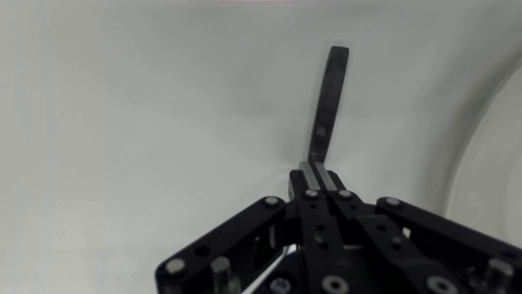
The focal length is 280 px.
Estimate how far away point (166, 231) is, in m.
0.19
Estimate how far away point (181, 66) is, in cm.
15.6
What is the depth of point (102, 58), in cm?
15.6
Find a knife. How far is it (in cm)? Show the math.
Location: (329, 97)
Endpoints: (316, 161), (340, 46)
Span in pixels = sqrt((340 - 316)**2 + (161 - 46)**2) = 117 px
Real span ~ 6.6 cm
Depth = focal length * real span / span in pixels = 280 * 6.6 / 117 = 15.8 cm
